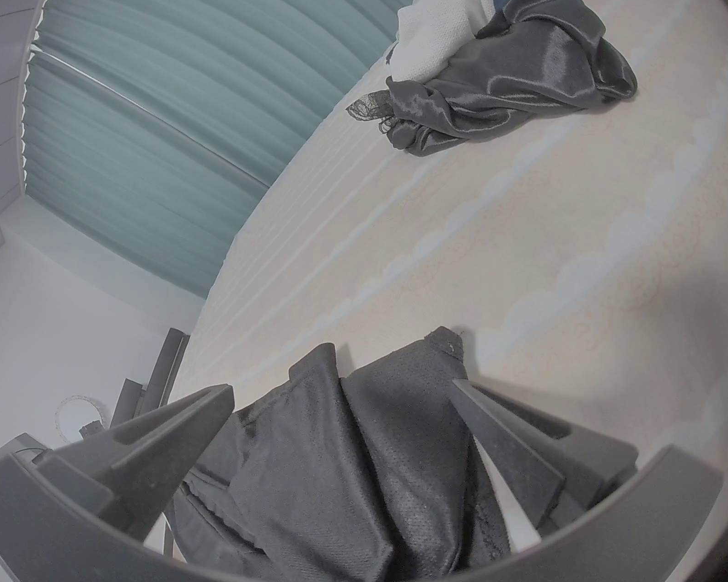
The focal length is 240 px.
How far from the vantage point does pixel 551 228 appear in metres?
0.10

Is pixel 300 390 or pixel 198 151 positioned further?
pixel 198 151

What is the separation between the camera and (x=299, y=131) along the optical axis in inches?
46.59

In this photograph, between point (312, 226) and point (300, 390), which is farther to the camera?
point (312, 226)

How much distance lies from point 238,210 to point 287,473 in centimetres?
178.5

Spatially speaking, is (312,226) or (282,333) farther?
(312,226)

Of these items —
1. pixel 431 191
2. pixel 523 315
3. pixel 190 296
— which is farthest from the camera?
pixel 190 296

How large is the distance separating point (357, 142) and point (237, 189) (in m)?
1.42

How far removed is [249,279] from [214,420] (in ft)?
1.54

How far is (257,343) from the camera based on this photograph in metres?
0.30

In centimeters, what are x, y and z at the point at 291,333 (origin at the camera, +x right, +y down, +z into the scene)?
(-7.5, 4.5, 24.2)

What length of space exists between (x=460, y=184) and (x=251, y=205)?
66.81 inches

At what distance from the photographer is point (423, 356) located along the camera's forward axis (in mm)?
111

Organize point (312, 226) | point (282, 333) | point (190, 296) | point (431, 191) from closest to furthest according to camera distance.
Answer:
1. point (431, 191)
2. point (282, 333)
3. point (312, 226)
4. point (190, 296)

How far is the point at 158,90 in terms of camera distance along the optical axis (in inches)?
30.29

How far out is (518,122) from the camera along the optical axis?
12.5cm

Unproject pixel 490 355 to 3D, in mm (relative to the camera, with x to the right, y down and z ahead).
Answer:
(57, 30, 101)

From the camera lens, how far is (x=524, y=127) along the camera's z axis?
0.12 m

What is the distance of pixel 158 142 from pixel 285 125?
2.929 feet

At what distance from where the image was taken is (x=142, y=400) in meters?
1.44

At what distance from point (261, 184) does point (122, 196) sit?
1.22 meters

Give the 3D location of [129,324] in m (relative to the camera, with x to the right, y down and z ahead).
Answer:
(-2.176, 0.380, 1.587)

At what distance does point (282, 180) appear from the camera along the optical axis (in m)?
0.90
